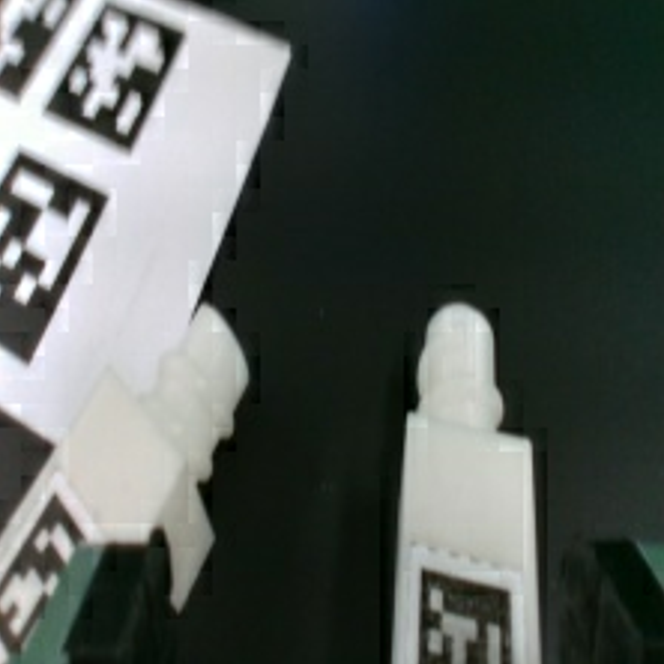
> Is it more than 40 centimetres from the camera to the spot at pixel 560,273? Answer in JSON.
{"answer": false}
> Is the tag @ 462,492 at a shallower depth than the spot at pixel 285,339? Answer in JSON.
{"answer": true}
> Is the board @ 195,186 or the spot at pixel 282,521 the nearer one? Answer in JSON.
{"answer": "spot at pixel 282,521"}
